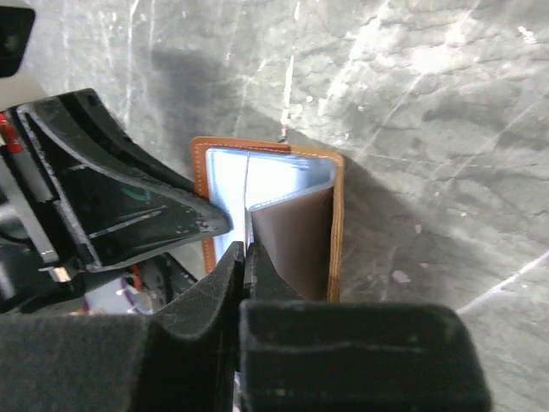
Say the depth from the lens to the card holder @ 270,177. About 188 mm
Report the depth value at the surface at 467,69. About 130 mm
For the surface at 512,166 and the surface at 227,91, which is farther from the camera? The surface at 227,91
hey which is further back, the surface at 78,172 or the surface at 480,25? The surface at 78,172
